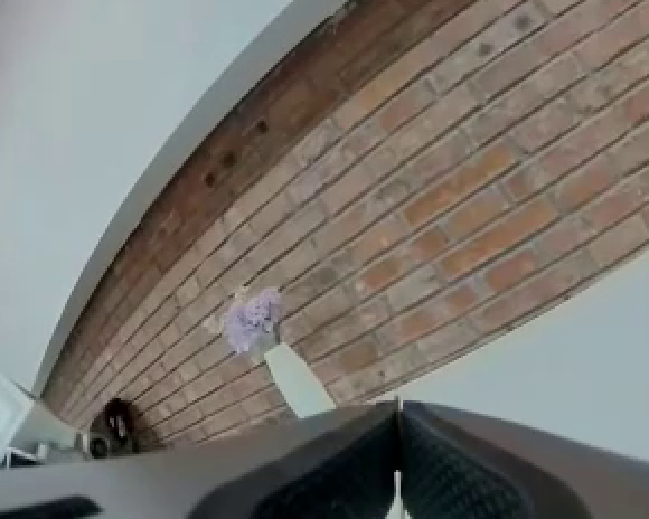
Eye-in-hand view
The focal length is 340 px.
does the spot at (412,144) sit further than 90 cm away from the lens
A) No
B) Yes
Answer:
A
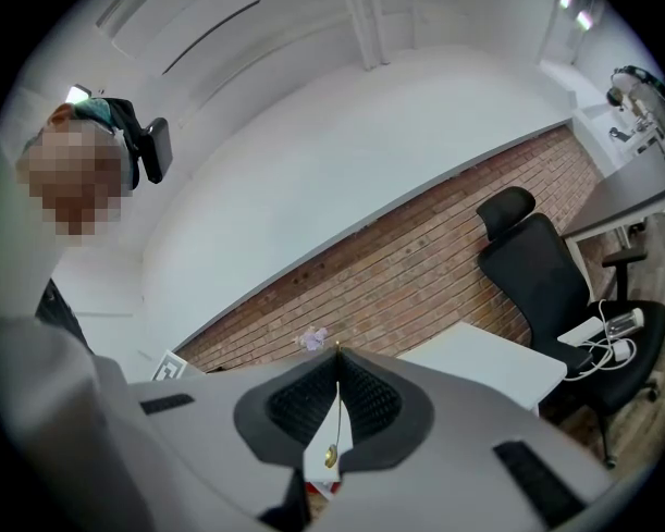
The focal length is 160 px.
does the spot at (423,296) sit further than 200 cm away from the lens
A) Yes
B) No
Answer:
B
